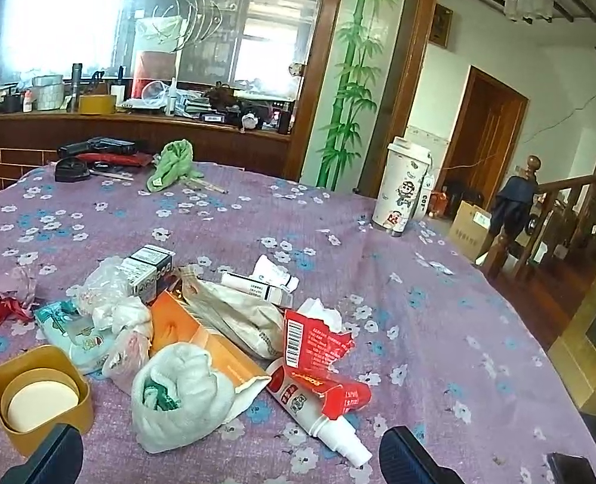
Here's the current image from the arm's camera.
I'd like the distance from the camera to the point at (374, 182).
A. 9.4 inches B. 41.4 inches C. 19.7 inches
B. 41.4 inches
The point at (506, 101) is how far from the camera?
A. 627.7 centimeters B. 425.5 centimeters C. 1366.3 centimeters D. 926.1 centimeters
B. 425.5 centimeters
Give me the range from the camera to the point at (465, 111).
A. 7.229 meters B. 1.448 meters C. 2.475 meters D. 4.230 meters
D. 4.230 meters
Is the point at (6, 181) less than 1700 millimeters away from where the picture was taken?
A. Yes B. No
A. Yes
